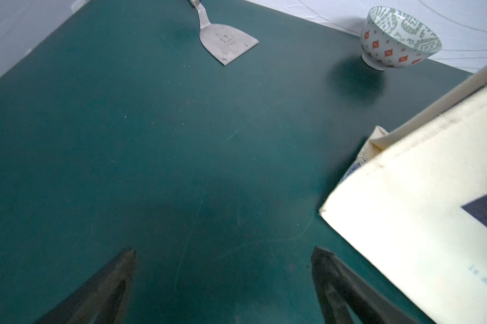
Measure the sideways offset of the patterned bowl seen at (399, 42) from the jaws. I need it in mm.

right by 251 mm

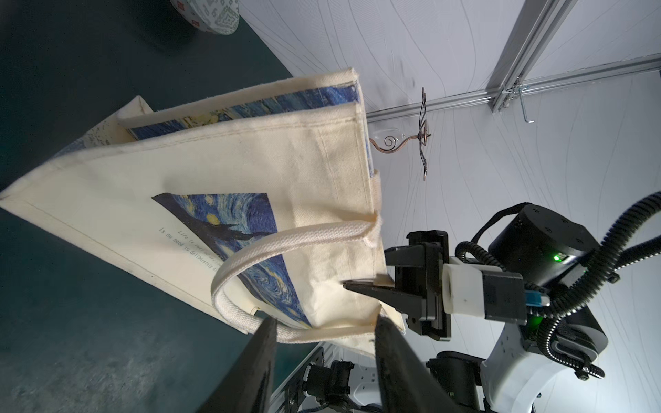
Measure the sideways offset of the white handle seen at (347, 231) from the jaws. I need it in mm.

right by 13 mm

